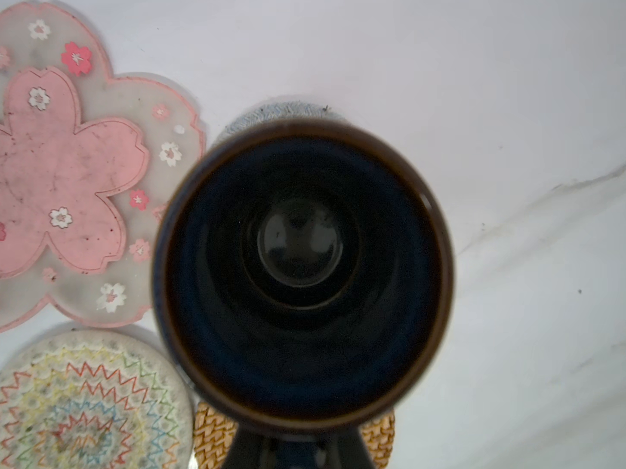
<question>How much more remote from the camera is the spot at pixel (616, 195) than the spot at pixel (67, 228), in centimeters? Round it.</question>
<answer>5</answer>
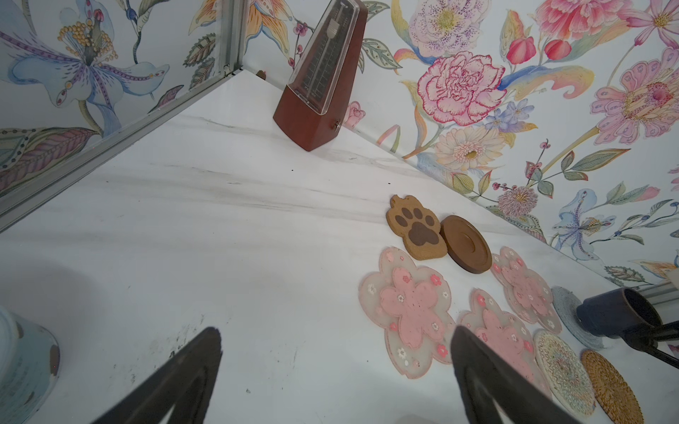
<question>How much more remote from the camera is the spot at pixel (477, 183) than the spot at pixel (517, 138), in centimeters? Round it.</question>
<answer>8</answer>
